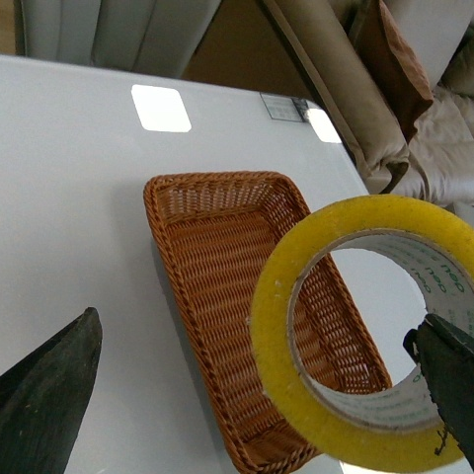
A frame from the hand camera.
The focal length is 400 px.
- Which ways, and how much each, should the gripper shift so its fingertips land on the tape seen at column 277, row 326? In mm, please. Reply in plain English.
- To get to the tape seen at column 277, row 326: 12 mm to the right, 28 mm down and 31 mm forward.
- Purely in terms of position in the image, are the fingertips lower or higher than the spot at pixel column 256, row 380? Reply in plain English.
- In the image, the fingertips appear higher than the spot at pixel column 256, row 380.
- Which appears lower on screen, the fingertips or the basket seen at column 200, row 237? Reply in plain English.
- The fingertips are lower in the image.
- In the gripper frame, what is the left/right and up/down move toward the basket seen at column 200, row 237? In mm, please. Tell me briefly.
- You'd move 33 mm to the left and 185 mm down.
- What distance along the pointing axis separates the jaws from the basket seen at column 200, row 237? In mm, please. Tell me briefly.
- 376 mm more.
